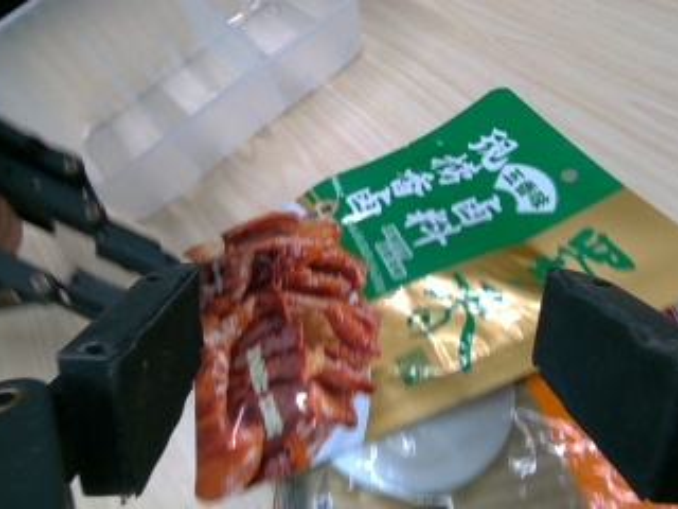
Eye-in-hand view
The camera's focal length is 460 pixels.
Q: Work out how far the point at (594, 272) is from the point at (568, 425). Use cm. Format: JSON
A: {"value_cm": 6.7}
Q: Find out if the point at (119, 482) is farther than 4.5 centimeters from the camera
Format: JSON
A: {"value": true}
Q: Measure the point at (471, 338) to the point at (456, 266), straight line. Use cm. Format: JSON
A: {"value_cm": 3.7}
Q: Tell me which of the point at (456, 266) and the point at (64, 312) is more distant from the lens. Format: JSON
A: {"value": "point at (64, 312)"}
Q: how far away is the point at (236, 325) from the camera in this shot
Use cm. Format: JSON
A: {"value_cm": 23.5}
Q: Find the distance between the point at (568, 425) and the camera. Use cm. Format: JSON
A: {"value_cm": 17.2}
